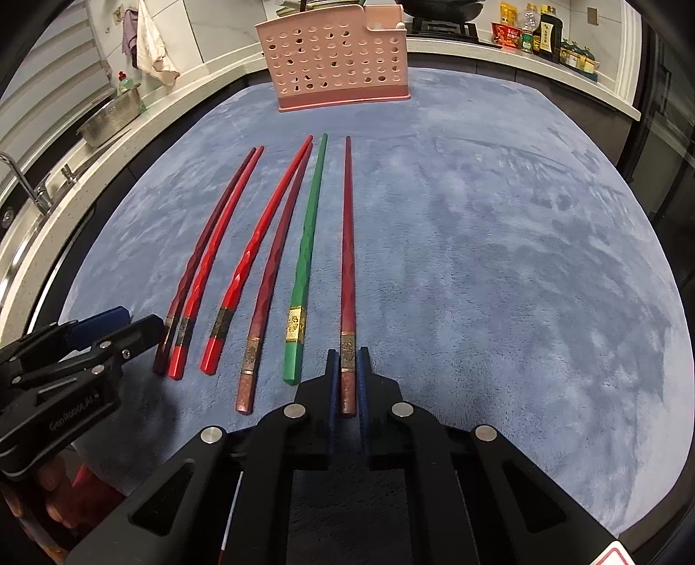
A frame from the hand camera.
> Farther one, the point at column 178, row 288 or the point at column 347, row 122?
point at column 347, row 122
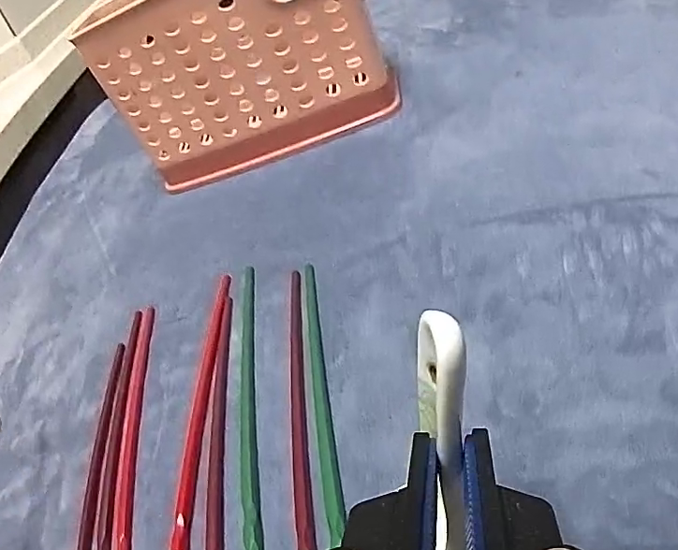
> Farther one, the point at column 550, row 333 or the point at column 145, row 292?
point at column 145, row 292
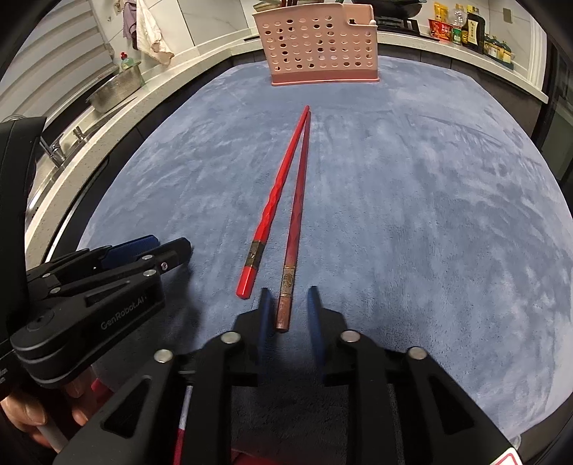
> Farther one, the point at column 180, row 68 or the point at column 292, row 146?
point at column 180, row 68
